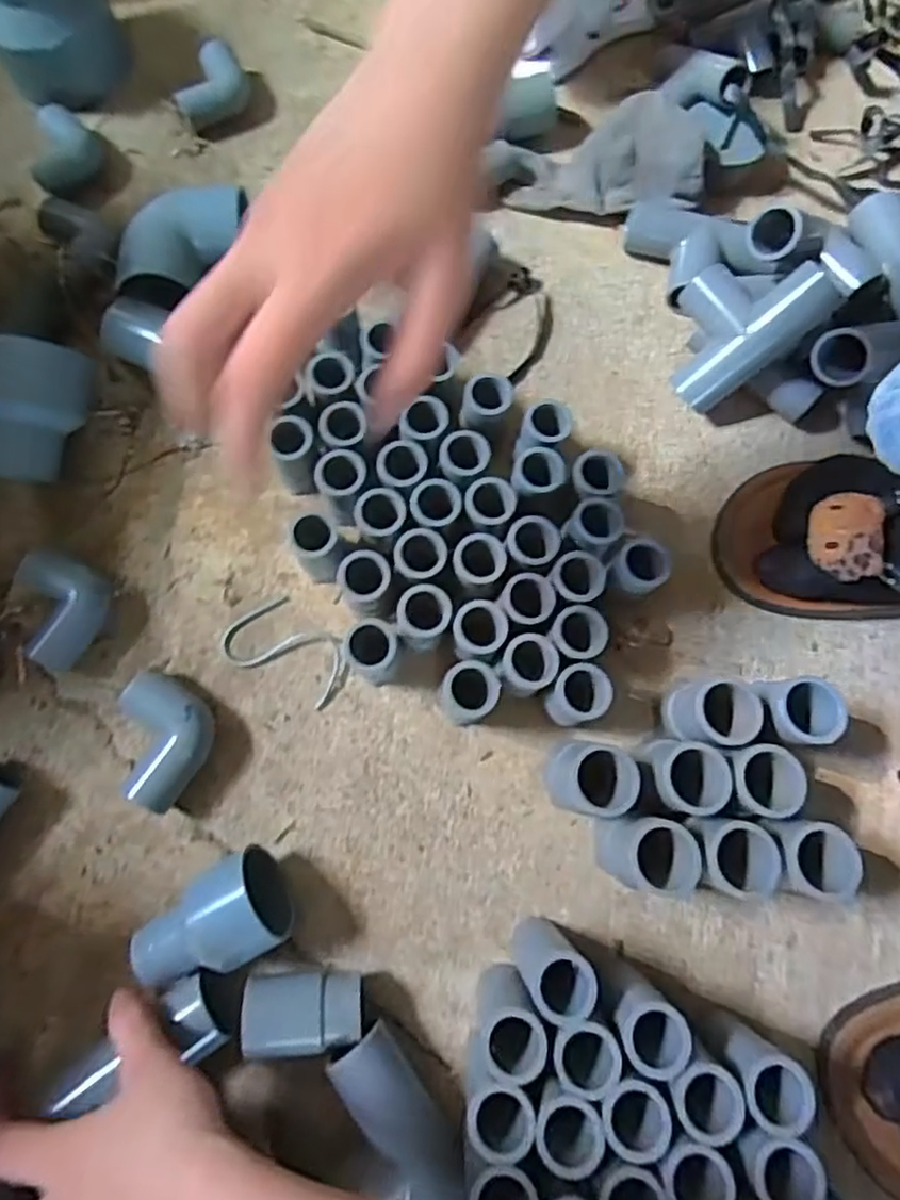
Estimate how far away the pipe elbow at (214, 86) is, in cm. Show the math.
Edge pixels: (234, 52), (192, 128)
True size ≈ 6.7 cm
Apparent size = √((234 - 192)² + (128 - 52)²) = 87 px
Focal length ≈ 700 px
Distance from the camera = focal length · true size / apparent size = 700 · 6.7 / 87 = 53.9 cm
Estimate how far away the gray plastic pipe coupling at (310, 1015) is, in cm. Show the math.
Edge pixels: (240, 1014), (364, 1014)
True size ≈ 6.2 cm
Apparent size = 364 - 240 = 124 px
Distance from the camera = focal length · true size / apparent size = 700 · 6.2 / 124 = 35.0 cm
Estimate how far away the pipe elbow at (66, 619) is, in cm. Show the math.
Edge pixels: (55, 553), (55, 674)
True size ≈ 6.9 cm
Apparent size = 674 - 553 = 121 px
Distance from the camera = focal length · true size / apparent size = 700 · 6.9 / 121 = 39.9 cm
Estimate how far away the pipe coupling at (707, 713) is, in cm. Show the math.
Edge pixels: (660, 709), (765, 717)
True size ≈ 5.6 cm
Apparent size = √((765 - 660)² + (717 - 709)²) = 105 px
Distance from the camera = focal length · true size / apparent size = 700 · 5.6 / 105 = 37.3 cm
